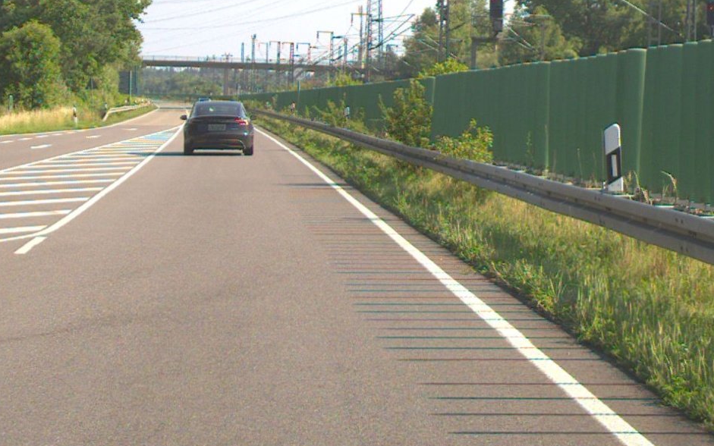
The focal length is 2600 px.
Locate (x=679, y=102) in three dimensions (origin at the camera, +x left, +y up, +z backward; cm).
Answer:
(-261, 97, -2110)

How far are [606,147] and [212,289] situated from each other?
6.36m

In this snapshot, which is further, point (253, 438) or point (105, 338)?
point (105, 338)

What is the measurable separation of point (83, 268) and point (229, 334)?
19.5 feet

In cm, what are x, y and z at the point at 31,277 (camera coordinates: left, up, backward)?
(269, -45, -2146)

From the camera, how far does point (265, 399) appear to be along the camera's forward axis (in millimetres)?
13140

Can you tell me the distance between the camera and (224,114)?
66.9 meters

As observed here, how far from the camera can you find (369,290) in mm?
20418

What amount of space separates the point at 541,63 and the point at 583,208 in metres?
6.61

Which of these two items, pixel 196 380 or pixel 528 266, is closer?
pixel 196 380

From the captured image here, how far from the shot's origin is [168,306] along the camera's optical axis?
1878 cm

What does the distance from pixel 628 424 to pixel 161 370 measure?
3296 mm

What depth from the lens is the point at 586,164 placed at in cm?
2661

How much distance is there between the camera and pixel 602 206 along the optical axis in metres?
23.5

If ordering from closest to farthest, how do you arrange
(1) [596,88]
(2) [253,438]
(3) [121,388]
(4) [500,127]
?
(2) [253,438], (3) [121,388], (1) [596,88], (4) [500,127]

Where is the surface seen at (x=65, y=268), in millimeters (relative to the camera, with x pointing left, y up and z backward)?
(2516, -398, -22436)

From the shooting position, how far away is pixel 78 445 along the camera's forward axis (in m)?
11.4

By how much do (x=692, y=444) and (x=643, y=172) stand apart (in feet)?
32.3

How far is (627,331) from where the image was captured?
630 inches

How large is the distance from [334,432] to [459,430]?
0.57 m

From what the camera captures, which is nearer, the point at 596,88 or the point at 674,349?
the point at 674,349

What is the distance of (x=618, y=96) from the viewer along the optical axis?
24806 mm

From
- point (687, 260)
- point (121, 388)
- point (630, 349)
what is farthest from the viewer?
point (687, 260)
